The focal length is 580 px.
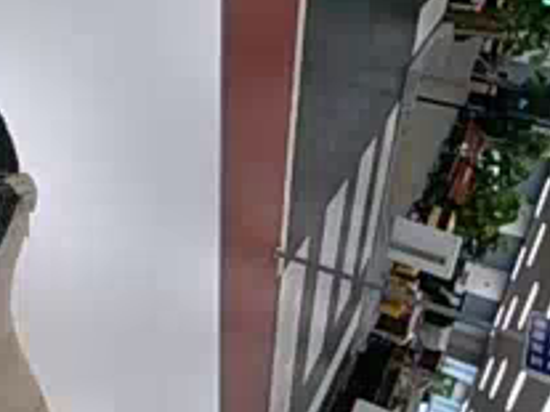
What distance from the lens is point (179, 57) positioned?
551 millimetres

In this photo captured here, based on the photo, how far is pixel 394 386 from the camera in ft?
32.23

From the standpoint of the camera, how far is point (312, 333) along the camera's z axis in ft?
19.17

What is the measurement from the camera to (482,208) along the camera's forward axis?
10.90m

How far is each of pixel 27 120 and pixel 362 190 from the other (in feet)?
19.22

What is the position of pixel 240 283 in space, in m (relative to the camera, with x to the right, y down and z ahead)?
(-0.209, 0.450, 3.407)

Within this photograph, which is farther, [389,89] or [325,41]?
[389,89]

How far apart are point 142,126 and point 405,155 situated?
26.074ft

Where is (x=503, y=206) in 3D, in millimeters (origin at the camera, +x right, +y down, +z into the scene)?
(4198, -15, 11187)

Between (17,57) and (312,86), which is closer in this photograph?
(17,57)

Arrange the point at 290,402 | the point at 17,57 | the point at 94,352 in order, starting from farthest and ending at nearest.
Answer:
1. the point at 290,402
2. the point at 94,352
3. the point at 17,57

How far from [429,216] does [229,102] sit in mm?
8101

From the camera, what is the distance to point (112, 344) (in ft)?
1.96

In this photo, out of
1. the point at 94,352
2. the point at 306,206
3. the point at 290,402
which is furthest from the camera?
the point at 290,402

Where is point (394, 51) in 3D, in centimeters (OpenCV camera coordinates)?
(118.2, -154.6, 584.9)

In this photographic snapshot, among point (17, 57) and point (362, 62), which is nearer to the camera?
point (17, 57)

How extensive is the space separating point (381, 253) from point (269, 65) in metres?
5.85

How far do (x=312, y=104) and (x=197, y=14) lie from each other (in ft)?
10.72

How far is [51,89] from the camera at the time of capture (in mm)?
405

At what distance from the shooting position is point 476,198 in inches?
436.47

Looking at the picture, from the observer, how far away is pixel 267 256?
378.6cm

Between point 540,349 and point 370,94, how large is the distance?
277.6 cm

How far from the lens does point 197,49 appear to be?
578 mm
